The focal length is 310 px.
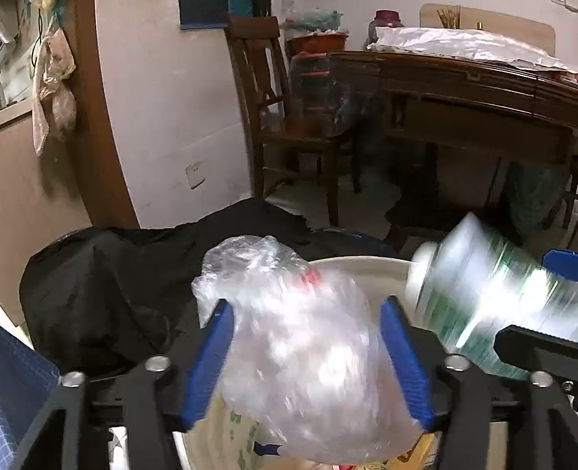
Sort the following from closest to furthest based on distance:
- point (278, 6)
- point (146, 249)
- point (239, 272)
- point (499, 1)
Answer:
point (239, 272) < point (146, 249) < point (499, 1) < point (278, 6)

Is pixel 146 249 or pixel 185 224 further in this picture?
pixel 185 224

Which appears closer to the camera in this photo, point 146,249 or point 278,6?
point 146,249

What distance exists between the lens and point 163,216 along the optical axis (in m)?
1.046

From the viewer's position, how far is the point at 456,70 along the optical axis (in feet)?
1.408

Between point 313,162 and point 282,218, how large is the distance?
67.1 cm

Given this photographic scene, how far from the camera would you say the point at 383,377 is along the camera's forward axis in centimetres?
11.6

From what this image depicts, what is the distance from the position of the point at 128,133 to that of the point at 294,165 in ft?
3.455

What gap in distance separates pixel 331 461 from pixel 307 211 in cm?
136.1

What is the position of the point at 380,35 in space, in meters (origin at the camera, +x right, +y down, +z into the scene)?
(0.346, -0.768, 0.966)

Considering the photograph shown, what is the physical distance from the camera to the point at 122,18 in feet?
2.132

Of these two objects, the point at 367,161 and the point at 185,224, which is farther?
the point at 367,161

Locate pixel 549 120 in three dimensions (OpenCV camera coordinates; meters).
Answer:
(0.472, -0.204, 0.377)

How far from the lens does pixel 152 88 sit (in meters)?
0.856

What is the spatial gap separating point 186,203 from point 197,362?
3.727ft

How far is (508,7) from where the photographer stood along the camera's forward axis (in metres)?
0.918

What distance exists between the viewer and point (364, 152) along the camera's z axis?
153.0cm

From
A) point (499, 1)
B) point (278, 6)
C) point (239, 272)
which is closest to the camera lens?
point (239, 272)

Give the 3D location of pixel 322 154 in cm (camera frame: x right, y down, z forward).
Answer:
(13.5, -32.6, 121.3)

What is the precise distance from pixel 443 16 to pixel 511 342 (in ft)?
5.329

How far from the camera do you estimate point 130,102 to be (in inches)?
31.26

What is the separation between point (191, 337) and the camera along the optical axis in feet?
0.314

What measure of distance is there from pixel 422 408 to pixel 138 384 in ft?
0.248
